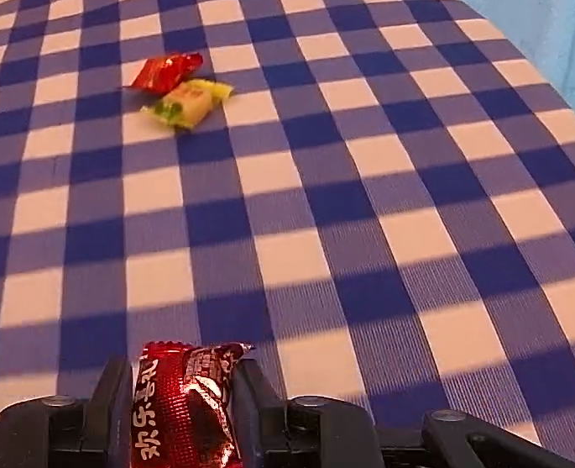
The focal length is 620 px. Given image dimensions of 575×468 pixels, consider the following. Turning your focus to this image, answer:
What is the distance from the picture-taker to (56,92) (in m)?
0.356

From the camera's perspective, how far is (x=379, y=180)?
0.962ft

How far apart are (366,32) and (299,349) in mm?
238

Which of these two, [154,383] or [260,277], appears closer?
[154,383]

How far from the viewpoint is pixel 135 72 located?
367 mm

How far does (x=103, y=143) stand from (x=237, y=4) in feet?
0.511

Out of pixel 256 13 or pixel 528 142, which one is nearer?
pixel 528 142

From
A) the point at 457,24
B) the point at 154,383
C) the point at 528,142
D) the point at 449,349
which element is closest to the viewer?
the point at 154,383

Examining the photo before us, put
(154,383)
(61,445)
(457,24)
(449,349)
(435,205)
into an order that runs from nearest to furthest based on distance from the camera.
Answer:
(61,445) → (154,383) → (449,349) → (435,205) → (457,24)

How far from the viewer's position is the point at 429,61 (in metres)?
0.365

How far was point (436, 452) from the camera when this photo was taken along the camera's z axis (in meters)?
0.084

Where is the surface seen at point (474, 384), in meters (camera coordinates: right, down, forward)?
(0.069, 0.054, 0.218)

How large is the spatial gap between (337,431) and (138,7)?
1.291 ft

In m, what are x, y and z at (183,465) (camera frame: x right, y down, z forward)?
(-0.021, 0.050, 0.128)

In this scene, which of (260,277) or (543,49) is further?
(543,49)

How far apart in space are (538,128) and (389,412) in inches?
7.34

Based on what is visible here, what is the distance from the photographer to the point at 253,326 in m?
0.238

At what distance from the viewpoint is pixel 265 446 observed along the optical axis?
9.6 cm

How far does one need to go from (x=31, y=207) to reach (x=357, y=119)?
172mm

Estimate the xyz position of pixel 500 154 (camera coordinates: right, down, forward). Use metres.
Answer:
(0.109, -0.039, 0.304)

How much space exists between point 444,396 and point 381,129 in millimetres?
153

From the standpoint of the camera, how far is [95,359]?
228 millimetres

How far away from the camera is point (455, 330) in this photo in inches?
9.21
